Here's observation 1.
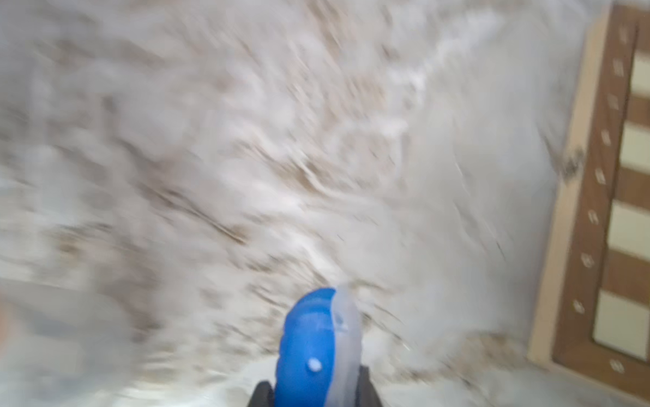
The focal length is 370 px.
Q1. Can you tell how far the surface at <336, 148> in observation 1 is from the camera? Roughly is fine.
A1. around 28 centimetres

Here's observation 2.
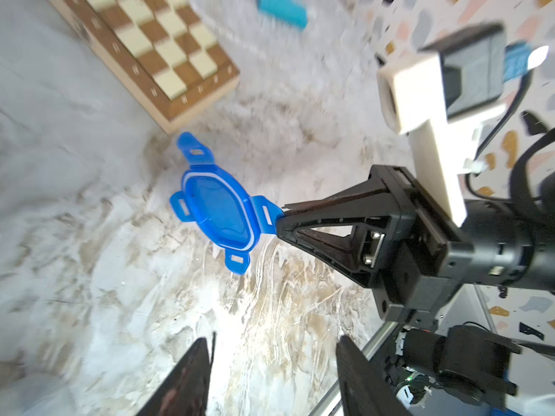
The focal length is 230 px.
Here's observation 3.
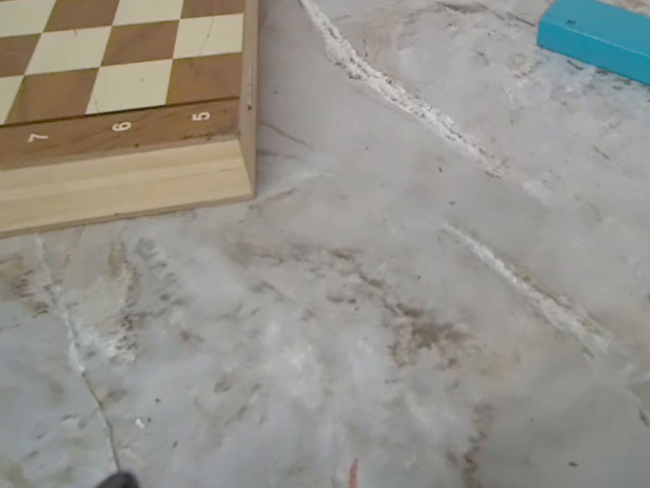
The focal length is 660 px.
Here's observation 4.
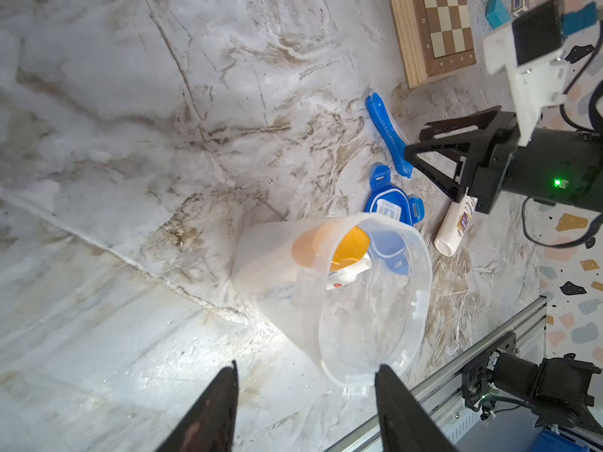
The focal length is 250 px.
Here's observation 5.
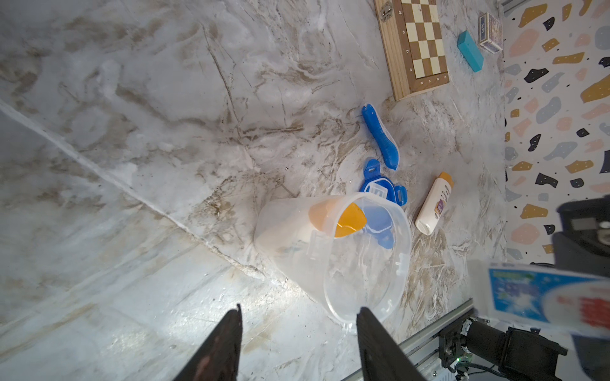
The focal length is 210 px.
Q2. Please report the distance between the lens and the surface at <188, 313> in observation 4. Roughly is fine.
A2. around 20 centimetres

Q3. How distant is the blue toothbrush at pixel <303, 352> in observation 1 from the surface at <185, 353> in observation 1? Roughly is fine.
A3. around 20 centimetres

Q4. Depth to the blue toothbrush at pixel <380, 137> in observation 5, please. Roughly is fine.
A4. around 32 centimetres

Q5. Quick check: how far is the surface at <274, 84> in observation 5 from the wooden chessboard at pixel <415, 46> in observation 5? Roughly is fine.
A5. around 25 centimetres

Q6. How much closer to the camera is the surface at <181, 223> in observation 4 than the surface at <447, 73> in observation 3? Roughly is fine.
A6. 8 centimetres

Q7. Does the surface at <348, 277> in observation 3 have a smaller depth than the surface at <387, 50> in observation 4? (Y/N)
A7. Y

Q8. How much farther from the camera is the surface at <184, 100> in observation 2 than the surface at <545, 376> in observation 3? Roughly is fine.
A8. 7 centimetres

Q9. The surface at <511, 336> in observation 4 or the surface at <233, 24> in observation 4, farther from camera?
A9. the surface at <511, 336> in observation 4

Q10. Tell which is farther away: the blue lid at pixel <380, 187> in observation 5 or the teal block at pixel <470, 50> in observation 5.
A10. the teal block

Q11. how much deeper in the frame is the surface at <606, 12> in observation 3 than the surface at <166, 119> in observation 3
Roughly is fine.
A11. around 4 centimetres

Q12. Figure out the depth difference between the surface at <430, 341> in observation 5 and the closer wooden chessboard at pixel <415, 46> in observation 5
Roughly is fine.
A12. around 8 centimetres

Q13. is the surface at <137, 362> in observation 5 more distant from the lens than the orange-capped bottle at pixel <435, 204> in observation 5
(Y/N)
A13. N

